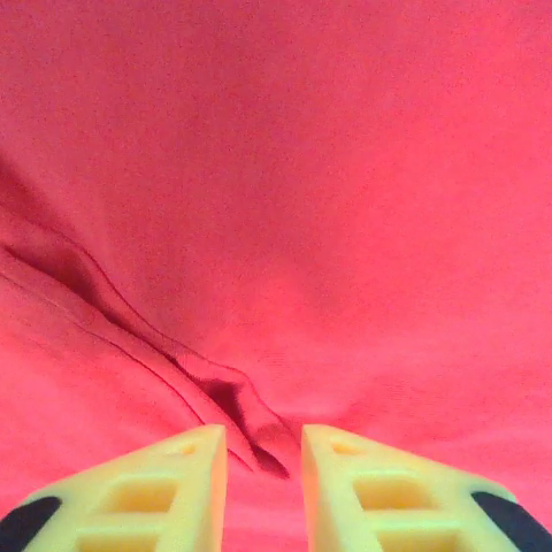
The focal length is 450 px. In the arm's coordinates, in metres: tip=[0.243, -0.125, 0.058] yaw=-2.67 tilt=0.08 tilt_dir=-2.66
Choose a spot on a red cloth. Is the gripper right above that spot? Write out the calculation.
Red cloth: at (262, 219)
Going straight down, the gripper lands at: (253, 357)
Offset right in the image: about 0.003 m
Offset up in the image: about 0.040 m
Image right, in the arm's axes = (cos(yaw), sin(yaw)) = (cos(-2.67), sin(-2.67)) = (-0.891, -0.454)
Image up, in the arm's axes = (-sin(yaw), cos(yaw)) = (0.454, -0.891)
Move = offset right * image right + offset up * image up = 0.003 * (-0.891, -0.454) + 0.040 * (0.454, -0.891) = (0.015, -0.037) m
Target = tip + move = (0.243, -0.125) + (0.015, -0.037) = (0.258, -0.162) m
Distance to move = sqrt(0.015^2 + (-0.037)^2) = 0.040 m
Lined up (within 0.02 m)? 0.040 >= 0.02, so no
